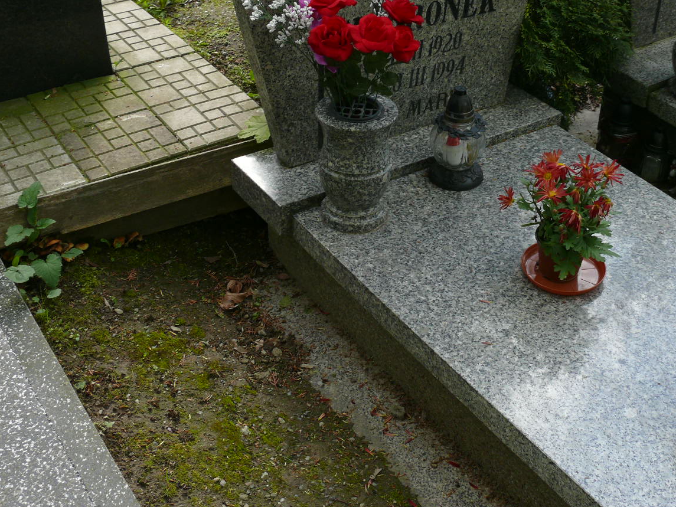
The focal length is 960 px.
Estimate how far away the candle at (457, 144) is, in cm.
209.9
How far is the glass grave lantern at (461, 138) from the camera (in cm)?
209.9
